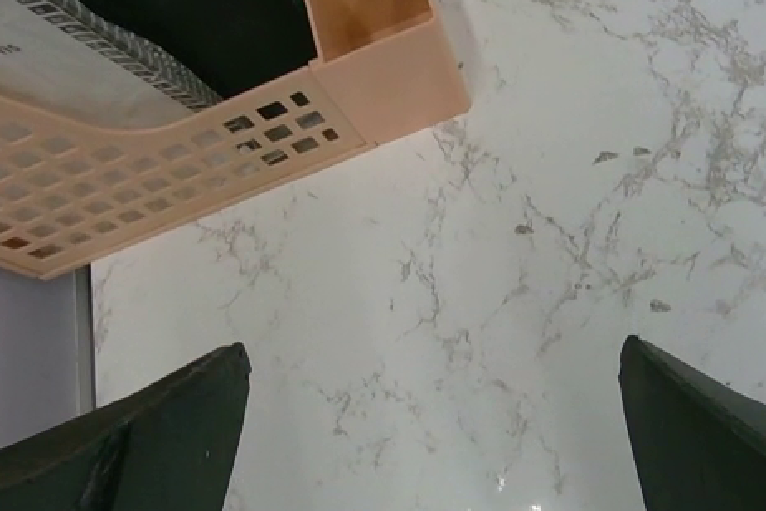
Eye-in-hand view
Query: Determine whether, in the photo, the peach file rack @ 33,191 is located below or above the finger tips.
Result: above
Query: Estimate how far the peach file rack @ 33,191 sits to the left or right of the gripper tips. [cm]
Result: 22.5 left
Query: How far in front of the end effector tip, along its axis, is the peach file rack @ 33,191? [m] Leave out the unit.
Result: 0.186
